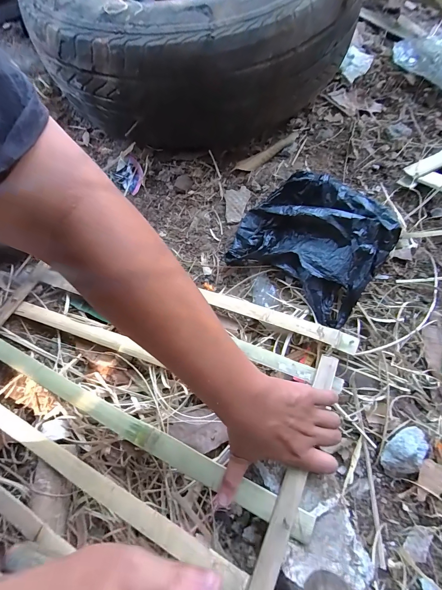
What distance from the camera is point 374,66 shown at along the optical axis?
0.623m

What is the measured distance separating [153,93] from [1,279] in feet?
1.276

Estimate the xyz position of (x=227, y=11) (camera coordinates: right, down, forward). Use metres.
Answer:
(0.009, -0.381, 0.396)

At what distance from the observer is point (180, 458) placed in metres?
0.331

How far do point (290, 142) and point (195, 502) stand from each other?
0.589 meters

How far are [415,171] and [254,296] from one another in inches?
14.07

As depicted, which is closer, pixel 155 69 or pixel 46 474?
pixel 46 474

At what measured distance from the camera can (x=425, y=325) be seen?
41.9cm

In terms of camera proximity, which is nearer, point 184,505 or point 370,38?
point 184,505

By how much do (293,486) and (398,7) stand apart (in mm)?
1026

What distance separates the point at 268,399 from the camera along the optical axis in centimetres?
27.4

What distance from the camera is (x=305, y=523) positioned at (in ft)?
0.955

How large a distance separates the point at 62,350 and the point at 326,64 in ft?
2.051

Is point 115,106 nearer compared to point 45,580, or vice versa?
point 45,580

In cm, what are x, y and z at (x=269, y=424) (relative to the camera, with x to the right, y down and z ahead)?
(4.5, 12.0, 27.3)

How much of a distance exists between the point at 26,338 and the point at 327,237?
48.8 centimetres

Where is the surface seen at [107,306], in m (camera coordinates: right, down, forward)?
(-0.080, 0.008, 0.209)

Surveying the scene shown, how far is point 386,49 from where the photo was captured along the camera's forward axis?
0.646 m

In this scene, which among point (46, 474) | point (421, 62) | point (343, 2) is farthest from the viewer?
point (421, 62)

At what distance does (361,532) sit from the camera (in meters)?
0.345

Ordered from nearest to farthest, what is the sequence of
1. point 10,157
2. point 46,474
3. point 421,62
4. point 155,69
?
1. point 10,157
2. point 46,474
3. point 155,69
4. point 421,62

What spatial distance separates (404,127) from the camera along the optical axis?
0.562 m

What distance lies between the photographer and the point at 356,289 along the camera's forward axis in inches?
16.13
